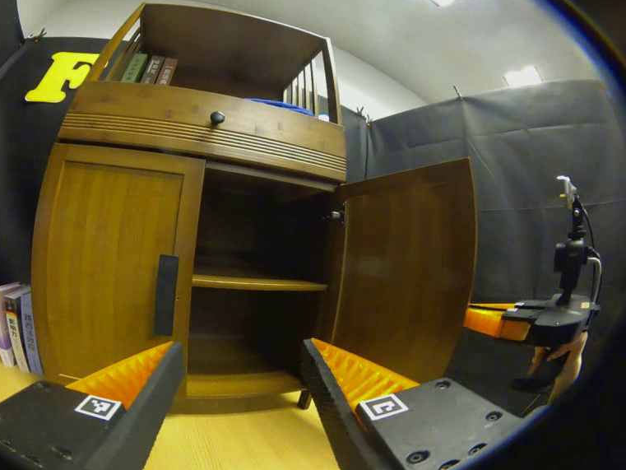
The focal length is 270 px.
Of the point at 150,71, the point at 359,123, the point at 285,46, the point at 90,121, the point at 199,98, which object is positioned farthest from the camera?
the point at 359,123

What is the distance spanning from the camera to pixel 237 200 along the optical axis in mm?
780

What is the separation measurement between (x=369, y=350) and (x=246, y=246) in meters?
0.530

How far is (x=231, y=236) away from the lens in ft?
2.530

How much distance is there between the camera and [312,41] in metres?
0.645

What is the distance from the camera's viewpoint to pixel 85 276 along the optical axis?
29.2 centimetres

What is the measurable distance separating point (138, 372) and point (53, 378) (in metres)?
0.463

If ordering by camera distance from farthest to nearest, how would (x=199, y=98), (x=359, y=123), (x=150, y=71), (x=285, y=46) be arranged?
(x=359, y=123) → (x=285, y=46) → (x=150, y=71) → (x=199, y=98)

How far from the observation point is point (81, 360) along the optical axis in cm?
27.5

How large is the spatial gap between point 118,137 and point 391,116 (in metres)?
1.430

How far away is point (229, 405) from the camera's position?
1.697 ft

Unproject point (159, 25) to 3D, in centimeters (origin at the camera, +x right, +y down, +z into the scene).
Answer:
(-41.3, -74.9, 46.2)

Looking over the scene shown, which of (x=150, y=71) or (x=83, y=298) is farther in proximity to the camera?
(x=150, y=71)

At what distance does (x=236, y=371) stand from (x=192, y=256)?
395 millimetres

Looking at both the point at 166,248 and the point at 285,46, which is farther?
the point at 285,46

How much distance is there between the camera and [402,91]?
2343 mm

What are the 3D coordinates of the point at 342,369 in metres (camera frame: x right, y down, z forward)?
(0.019, 0.075, 0.115)

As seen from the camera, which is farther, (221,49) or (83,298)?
(221,49)

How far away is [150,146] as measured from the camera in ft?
1.134

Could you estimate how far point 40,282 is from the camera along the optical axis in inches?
9.49

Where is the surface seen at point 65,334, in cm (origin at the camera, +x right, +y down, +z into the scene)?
(-38.9, 20.9, 26.2)

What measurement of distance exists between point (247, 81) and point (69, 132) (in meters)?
0.775

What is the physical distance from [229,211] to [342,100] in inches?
45.73
